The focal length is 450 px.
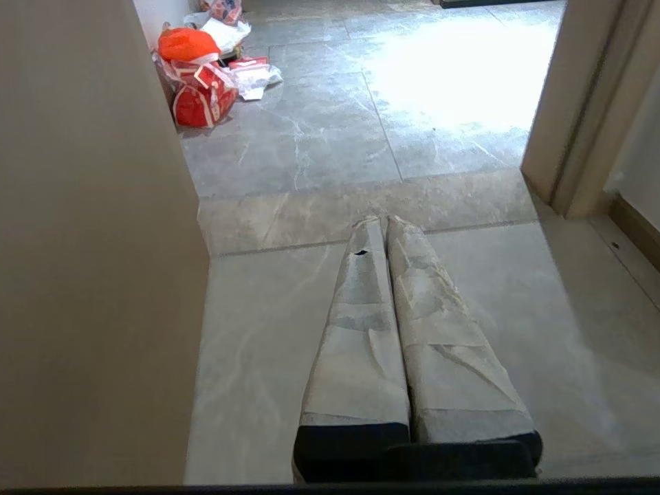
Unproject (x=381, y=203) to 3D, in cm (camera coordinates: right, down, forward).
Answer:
(14.5, -12.3, 126.1)

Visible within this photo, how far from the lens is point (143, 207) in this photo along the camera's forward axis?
732 mm

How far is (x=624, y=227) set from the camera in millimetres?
1116

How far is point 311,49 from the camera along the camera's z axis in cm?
212.8

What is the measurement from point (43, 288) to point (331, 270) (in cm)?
69.9

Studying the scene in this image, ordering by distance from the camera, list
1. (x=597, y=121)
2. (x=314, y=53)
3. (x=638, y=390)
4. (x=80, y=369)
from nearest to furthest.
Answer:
1. (x=80, y=369)
2. (x=638, y=390)
3. (x=597, y=121)
4. (x=314, y=53)

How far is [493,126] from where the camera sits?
60.56 inches

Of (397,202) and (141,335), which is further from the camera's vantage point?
(397,202)

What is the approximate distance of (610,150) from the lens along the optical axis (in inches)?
40.45

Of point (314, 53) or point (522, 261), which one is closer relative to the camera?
point (522, 261)

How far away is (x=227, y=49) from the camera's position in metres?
1.877

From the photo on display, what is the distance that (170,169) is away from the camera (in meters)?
0.909

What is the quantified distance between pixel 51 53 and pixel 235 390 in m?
0.621

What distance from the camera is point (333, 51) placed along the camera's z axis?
6.893 feet

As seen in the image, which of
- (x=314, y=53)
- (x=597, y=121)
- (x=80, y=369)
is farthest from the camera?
(x=314, y=53)

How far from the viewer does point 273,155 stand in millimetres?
1470

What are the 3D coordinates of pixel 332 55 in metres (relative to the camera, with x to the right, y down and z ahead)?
(0.012, -0.885, 2.073)

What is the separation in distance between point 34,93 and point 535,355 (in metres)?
0.910

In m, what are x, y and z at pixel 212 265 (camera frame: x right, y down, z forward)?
(-0.292, 0.045, 1.118)

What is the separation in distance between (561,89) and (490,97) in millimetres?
641

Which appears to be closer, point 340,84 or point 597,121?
point 597,121

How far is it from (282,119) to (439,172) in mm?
628

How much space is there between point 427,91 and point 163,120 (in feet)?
3.781
